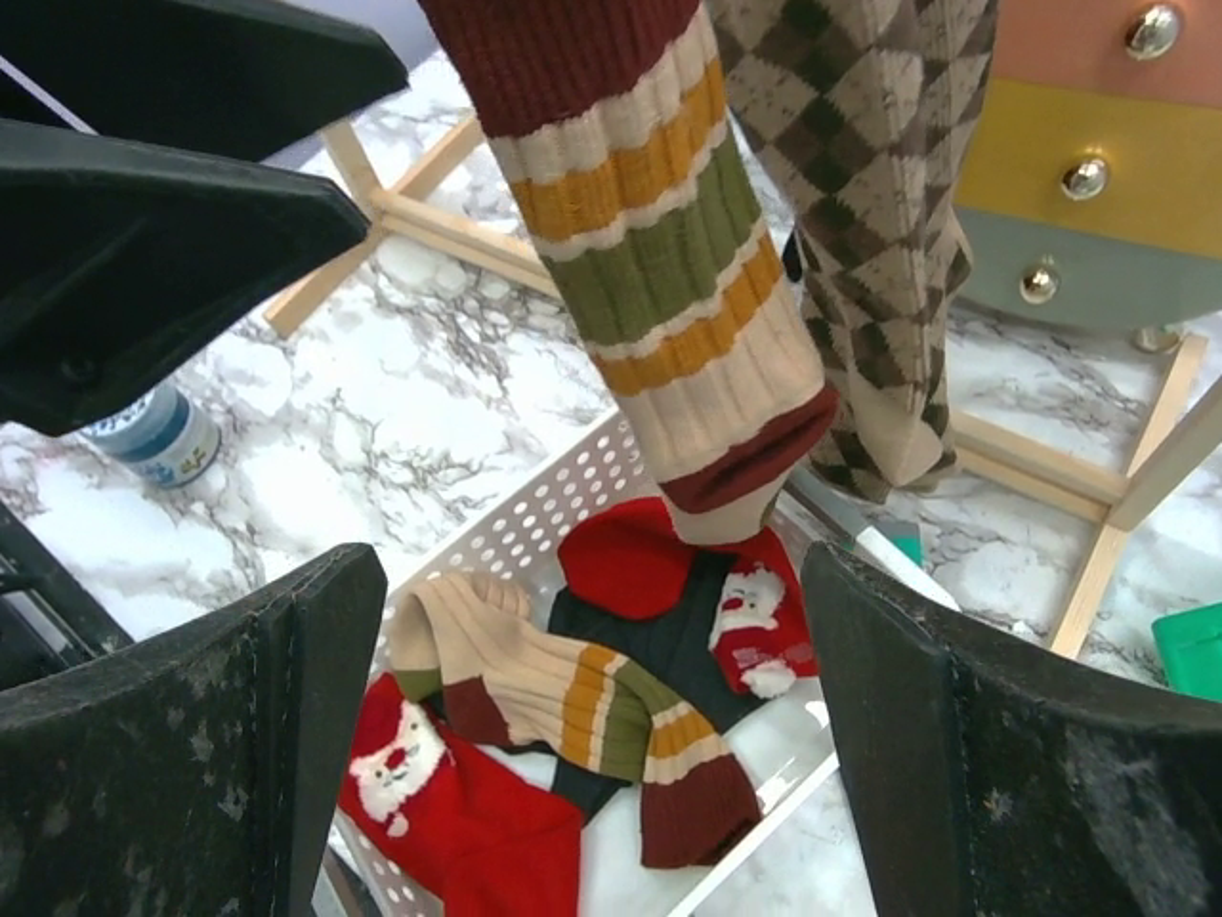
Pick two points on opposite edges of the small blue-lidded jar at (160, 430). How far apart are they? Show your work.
Physical size ≈ 6.1 cm
Endpoints: (128, 467), (188, 400)
Size in pixels = √((188 − 128)² + (467 − 400)²) = 90 px
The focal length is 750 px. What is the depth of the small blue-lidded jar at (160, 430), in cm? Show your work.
Depth = focal length × physical size ÷ size in pixels = 750 × 6.1 ÷ 90 = 50.8 cm
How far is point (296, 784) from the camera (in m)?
0.109
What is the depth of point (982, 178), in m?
0.410
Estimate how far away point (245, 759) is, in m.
0.095
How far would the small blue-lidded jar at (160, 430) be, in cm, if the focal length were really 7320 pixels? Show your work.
Depth = focal length × physical size ÷ size in pixels = 7320 × 6.1 ÷ 90 = 496.1 cm
